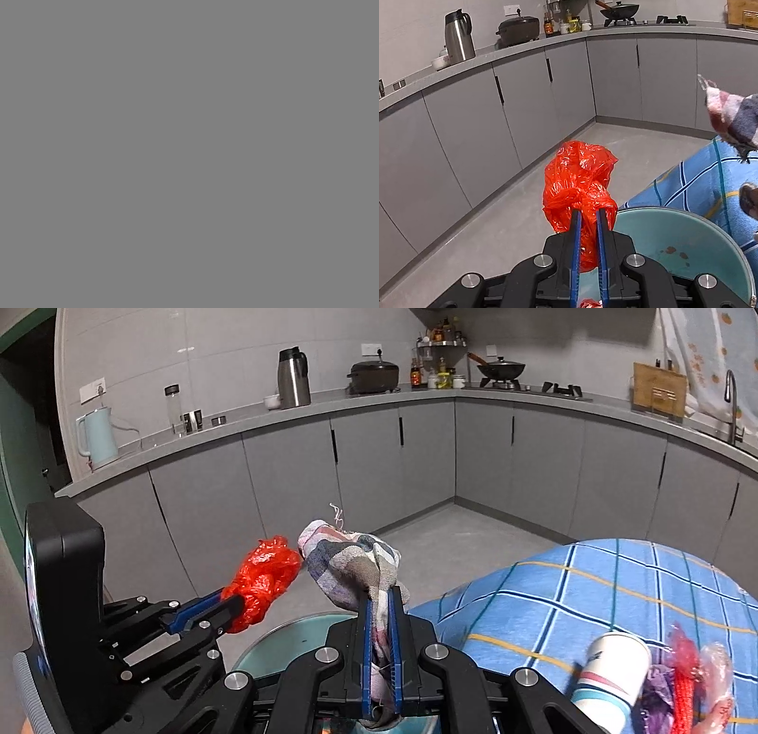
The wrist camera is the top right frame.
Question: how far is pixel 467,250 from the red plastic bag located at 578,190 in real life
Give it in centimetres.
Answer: 109.5

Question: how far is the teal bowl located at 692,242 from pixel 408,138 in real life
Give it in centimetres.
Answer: 102.2

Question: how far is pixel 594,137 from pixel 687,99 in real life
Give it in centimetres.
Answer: 73.5

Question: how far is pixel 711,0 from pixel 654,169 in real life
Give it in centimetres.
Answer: 146.6

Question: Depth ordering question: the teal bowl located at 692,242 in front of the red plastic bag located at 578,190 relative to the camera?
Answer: no

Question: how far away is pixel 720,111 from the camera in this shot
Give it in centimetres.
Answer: 9.5

